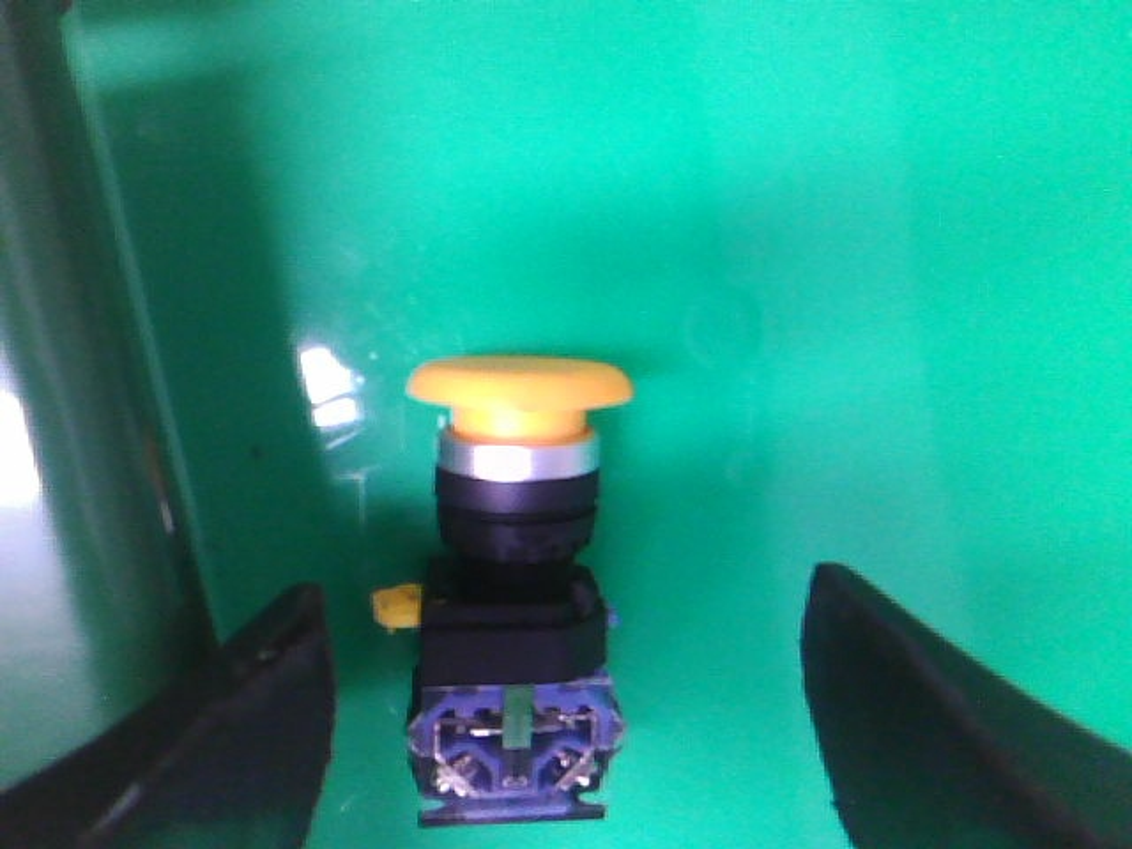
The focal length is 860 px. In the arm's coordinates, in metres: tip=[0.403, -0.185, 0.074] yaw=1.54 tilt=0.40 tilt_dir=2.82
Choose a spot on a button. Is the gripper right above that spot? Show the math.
Button: pixel (517, 602)
Where the gripper would land: (566, 620)
Error right in the picture ≈ -0.007 m
Error up in the picture ≈ 0.003 m
Picture right, in the arm's axes = (cos(yaw), sin(yaw)) = (cos(1.54), sin(1.54)) = (0.031, 1.000)
Picture up, in the arm's axes = (-sin(yaw), cos(yaw)) = (-1.000, 0.031)
Move = error right × picture right + error up × picture up = -0.007 × (0.031, 1.000) + 0.003 × (-1.000, 0.031) = (-0.003, -0.007) m
Goal = tip + move = (0.403, -0.185) + (-0.003, -0.007) = (0.400, -0.192) m
Length of the move = √((-0.003)² + (-0.007)²) = 0.008 m
Lined up (within 0.02 m)? 0.008 < 0.02, so yes
